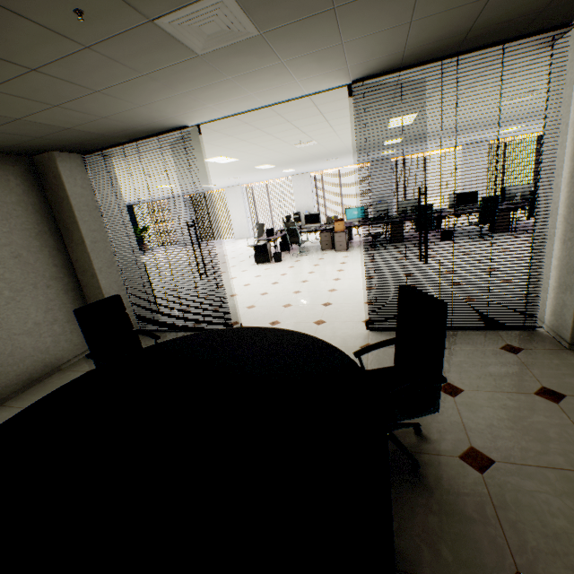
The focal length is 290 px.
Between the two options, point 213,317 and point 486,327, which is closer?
point 486,327

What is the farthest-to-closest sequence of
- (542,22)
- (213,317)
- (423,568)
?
(213,317) → (542,22) → (423,568)

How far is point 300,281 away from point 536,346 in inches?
177

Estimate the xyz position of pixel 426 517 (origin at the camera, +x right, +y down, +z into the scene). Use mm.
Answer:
(830, 1368, 1707)

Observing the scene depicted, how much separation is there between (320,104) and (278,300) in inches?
133

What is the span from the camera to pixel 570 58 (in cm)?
271

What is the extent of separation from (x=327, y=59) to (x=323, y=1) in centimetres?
83

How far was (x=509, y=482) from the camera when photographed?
1.82 meters

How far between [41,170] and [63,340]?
248 cm

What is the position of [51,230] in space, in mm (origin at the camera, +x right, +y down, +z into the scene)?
(-3490, -831, 4254)

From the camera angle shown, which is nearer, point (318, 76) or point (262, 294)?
point (318, 76)

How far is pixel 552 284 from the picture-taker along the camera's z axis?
10.5 ft

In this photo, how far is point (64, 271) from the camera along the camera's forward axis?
4395mm

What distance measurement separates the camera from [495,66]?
336 centimetres

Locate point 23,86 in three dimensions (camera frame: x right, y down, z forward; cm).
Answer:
(-198, -151, 216)

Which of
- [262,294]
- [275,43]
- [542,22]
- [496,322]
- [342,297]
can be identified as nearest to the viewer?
[275,43]

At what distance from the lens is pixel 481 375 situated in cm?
280

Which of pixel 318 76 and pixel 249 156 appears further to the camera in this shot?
pixel 249 156

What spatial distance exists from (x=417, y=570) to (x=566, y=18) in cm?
422

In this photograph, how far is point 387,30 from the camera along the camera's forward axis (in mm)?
2170

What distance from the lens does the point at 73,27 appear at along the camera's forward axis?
5.31ft

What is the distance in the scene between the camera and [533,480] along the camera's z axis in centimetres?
181

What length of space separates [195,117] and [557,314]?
186 inches
